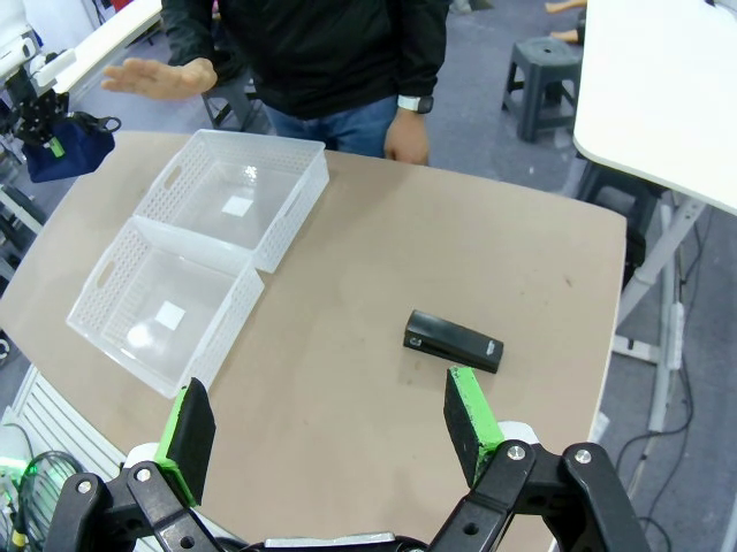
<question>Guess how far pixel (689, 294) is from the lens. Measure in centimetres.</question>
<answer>130.5 cm</answer>
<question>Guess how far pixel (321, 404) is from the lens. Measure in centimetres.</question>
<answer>49.3 cm</answer>
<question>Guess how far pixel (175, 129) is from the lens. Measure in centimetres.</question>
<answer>232.6 cm</answer>
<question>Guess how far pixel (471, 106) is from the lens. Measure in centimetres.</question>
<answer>198.9 cm</answer>
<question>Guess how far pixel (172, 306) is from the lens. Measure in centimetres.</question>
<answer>60.7 cm</answer>
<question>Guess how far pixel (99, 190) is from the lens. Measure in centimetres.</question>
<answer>82.4 cm</answer>
